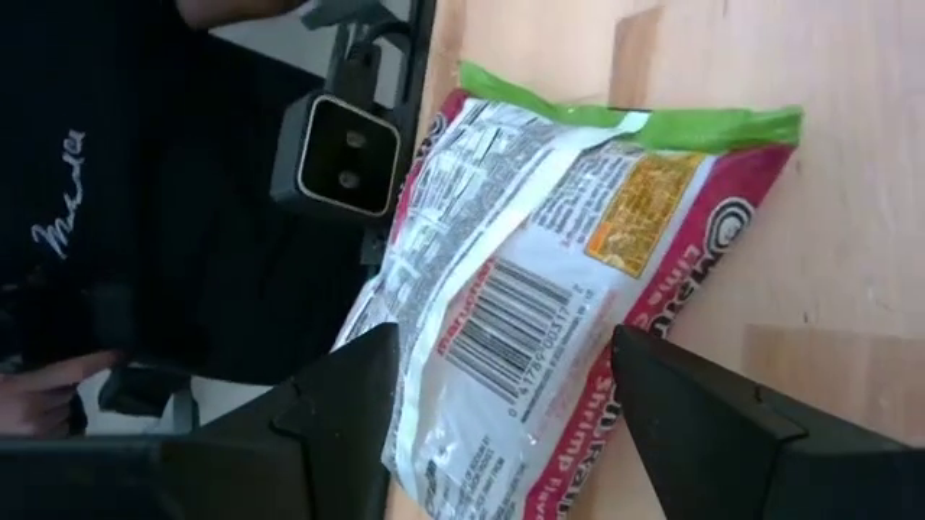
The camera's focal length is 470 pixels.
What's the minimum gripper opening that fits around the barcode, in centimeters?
1.9 cm

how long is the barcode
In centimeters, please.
2.9 cm

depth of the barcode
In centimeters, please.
11.5 cm

